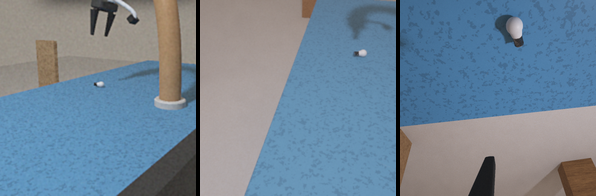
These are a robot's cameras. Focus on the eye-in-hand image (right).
What is the lateral distance, with direction, from the gripper tips to the bulb? Round it.
Answer:
Left: 2 centimeters.
Give me the depth of the bulb.
A) 14 centimeters B) 9 centimeters C) 6 centimeters D) 22 centimeters
Answer:
D
